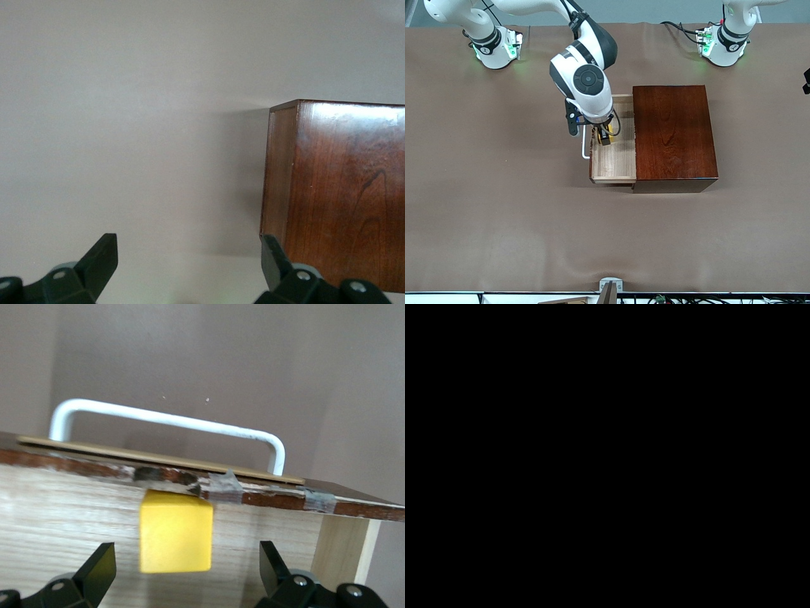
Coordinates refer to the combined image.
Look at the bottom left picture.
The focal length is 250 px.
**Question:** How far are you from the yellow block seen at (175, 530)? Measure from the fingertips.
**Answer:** 0.017 metres

